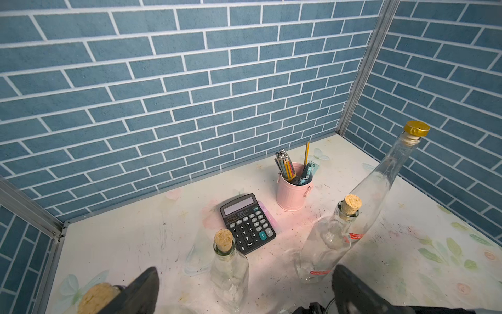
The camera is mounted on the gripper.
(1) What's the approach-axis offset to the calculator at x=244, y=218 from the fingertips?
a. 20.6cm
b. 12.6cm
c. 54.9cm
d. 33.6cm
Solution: d
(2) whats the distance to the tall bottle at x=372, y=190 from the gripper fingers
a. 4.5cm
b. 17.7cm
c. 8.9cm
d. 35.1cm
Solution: d
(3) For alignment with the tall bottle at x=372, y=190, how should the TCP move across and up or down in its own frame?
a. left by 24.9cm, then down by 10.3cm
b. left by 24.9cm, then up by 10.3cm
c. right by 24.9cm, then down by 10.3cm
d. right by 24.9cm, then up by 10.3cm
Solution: c
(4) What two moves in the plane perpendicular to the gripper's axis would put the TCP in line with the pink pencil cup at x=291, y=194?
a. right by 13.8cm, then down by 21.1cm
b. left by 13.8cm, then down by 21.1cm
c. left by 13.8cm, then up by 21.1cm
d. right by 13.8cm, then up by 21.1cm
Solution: a
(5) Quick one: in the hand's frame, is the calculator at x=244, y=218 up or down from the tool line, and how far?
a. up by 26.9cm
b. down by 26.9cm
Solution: b
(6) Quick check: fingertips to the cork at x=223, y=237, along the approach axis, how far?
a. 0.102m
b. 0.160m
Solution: a
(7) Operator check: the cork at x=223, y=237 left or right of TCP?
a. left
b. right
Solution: a
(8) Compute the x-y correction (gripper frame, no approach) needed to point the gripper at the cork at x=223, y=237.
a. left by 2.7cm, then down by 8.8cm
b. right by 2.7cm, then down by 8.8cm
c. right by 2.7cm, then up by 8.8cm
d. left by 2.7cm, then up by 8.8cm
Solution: a
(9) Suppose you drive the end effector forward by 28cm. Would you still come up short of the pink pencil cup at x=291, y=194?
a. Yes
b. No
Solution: a
